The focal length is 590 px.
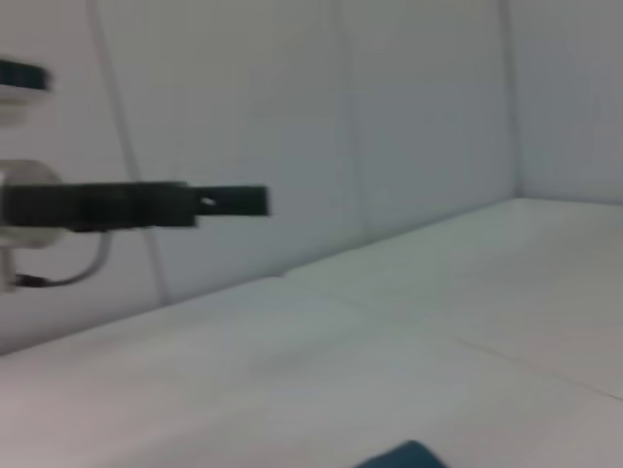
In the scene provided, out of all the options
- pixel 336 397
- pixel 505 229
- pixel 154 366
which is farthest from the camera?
pixel 505 229

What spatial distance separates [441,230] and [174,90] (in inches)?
20.40

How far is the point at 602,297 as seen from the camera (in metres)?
0.679

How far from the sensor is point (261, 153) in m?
0.939

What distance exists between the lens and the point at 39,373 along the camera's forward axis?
696 mm

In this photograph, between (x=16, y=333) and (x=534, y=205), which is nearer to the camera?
(x=16, y=333)

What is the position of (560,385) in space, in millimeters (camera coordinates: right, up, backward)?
(207, -127, -509)

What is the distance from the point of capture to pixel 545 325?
2.055ft

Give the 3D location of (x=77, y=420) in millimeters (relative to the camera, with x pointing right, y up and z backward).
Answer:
(-230, -176, -571)

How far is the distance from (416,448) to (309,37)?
2.315 ft

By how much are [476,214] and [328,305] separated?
491 mm

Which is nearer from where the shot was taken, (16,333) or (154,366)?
(154,366)

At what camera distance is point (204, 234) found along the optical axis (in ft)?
2.978

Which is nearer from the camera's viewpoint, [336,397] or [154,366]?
[336,397]

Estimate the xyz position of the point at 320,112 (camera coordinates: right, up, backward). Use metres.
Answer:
(0.005, 0.206, -0.984)

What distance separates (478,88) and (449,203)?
23.0 centimetres

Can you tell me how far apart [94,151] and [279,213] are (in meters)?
0.299

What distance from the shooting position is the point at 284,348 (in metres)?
0.663

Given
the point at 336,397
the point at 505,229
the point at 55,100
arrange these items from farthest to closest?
the point at 505,229 > the point at 55,100 > the point at 336,397

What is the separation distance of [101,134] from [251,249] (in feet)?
0.930

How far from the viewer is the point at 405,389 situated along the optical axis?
537 mm

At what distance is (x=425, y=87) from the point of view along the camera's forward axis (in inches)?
42.85

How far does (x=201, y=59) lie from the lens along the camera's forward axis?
0.870 metres
